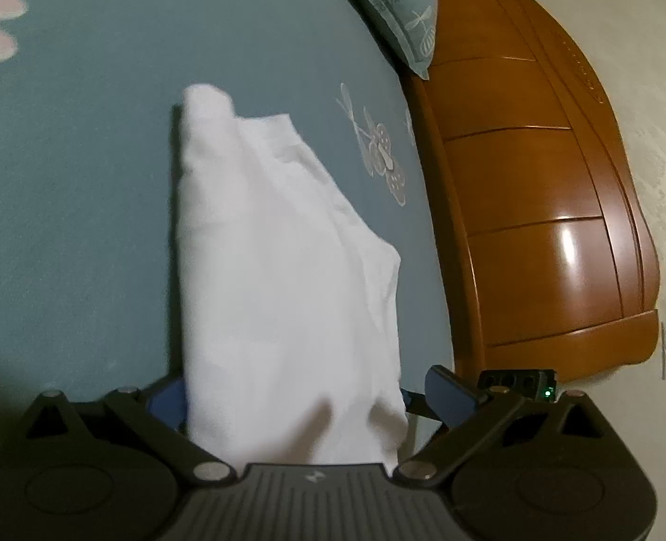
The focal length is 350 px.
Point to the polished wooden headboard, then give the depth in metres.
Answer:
[543, 193], 0.720 metres

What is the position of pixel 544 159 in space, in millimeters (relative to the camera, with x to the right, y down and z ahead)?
(542, -286, 733)

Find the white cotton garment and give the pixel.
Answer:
[281,269]

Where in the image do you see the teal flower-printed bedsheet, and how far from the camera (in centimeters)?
[60, 179], 9.1 centimeters

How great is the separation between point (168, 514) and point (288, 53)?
1.187ft

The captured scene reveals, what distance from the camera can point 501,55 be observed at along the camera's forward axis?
2.654ft

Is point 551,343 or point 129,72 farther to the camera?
point 551,343

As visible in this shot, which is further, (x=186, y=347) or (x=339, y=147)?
(x=339, y=147)

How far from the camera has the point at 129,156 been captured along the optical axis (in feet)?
0.396

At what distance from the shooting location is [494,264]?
727 millimetres

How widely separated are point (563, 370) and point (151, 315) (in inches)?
31.86

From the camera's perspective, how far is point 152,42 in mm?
142

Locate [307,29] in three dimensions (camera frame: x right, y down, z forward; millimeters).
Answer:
(-28, -301, 355)

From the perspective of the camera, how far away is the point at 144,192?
126 mm

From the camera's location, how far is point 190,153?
5.61 inches

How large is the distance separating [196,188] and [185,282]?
0.137ft

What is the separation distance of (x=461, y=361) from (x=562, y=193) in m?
0.487

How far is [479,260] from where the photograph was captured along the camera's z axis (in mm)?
740

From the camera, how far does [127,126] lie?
0.121 meters

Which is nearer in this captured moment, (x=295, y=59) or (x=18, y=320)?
(x=18, y=320)
